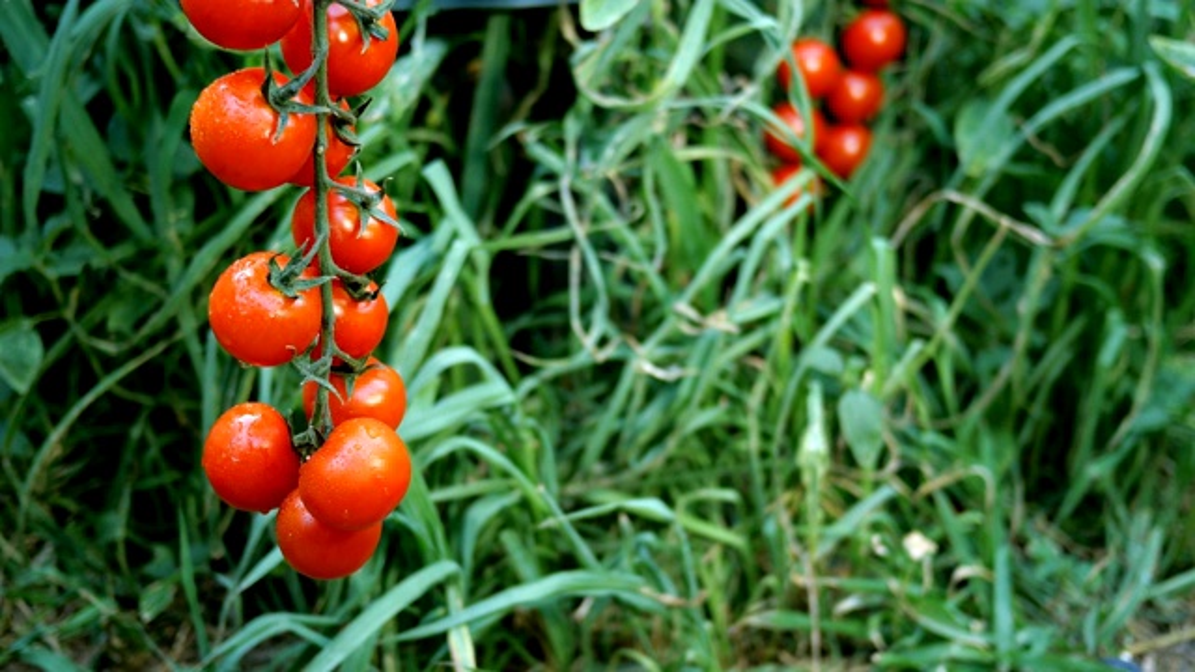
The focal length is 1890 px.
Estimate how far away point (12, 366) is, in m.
0.68
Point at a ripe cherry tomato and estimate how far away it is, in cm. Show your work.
Location: (249, 133)
Endpoints: (200, 94), (297, 170)
Apparent size = sqrt((297 - 200)**2 + (170 - 94)**2) = 123 px
Real size ~ 3.0 cm
Depth = focal length * real size / apparent size = 1890 * 3.0 / 123 = 46.1 cm
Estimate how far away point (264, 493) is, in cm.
50.5
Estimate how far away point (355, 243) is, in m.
0.49
